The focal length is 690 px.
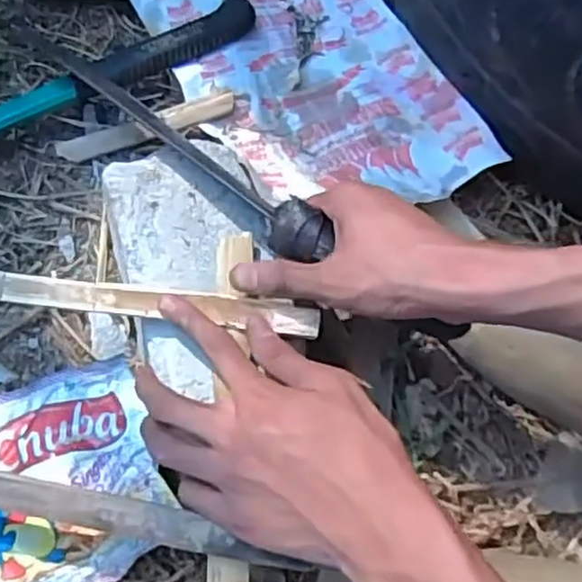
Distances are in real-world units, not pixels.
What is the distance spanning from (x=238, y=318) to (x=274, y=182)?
148 mm

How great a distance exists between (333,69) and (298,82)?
35mm

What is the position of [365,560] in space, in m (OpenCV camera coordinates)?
(0.031, 0.121, 0.354)

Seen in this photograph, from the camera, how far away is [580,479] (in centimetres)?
50.4

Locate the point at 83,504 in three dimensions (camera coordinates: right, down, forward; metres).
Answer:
(-0.115, 0.114, 0.384)

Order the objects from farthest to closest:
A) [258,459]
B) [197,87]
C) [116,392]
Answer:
[197,87] > [116,392] > [258,459]

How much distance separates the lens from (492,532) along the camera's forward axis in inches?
19.56

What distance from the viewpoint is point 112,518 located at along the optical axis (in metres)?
0.385

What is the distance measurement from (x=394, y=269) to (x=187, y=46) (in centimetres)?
27.7

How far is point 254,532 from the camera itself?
38.3 cm

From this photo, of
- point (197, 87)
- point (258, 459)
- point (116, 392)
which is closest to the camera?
point (258, 459)

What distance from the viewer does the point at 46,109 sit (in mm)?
503

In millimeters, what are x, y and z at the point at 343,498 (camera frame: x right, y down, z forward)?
(21, 96, 359)

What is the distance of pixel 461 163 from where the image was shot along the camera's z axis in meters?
0.557

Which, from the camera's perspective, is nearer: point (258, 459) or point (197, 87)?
point (258, 459)

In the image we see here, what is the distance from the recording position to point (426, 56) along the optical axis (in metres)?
0.576

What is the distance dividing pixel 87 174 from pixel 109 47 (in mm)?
135

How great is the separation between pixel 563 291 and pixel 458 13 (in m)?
0.257

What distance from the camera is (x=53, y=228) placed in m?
0.507

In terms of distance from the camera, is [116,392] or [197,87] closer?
[116,392]

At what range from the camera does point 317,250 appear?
1.373 feet

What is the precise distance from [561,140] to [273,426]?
30.2 cm

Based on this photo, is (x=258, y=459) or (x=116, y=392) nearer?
(x=258, y=459)
